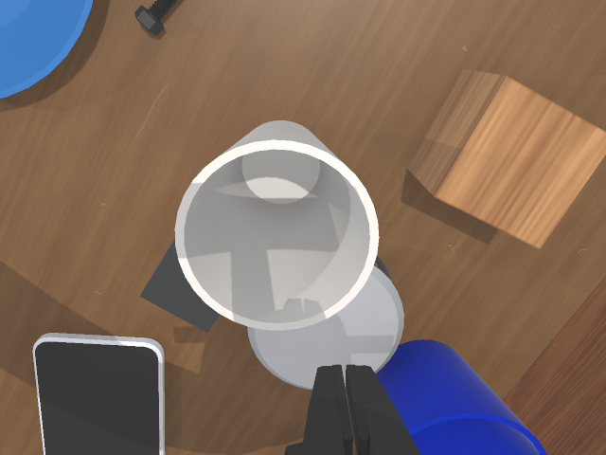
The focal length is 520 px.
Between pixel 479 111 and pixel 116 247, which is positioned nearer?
pixel 479 111

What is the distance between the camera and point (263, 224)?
10.12 inches

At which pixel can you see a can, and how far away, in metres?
(338, 335), 0.279 metres

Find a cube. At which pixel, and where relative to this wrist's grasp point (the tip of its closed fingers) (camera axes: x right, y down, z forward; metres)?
(507,155), offset (0.081, -0.060, 0.122)

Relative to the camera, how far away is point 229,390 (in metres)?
0.330

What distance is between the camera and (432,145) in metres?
0.261

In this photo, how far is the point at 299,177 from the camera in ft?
0.920

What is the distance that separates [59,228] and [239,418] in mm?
162

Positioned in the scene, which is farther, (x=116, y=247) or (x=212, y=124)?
(x=116, y=247)

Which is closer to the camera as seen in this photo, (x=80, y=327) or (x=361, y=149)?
(x=361, y=149)

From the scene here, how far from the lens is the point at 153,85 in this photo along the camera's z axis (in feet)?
0.873

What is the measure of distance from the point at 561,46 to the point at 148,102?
21.4 centimetres

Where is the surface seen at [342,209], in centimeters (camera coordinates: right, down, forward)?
(1.7, -0.7, 22.0)

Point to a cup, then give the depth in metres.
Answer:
(276, 230), 0.254 metres

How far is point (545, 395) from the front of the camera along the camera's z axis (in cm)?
138.3

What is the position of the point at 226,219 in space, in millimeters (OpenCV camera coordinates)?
(-34, -4, 230)

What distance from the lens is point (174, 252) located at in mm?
255

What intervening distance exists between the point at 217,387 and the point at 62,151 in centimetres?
16.8

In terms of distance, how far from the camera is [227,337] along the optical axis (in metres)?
0.317

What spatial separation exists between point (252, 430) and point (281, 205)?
0.158 metres

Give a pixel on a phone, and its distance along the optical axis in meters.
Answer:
[100,394], 0.319 meters
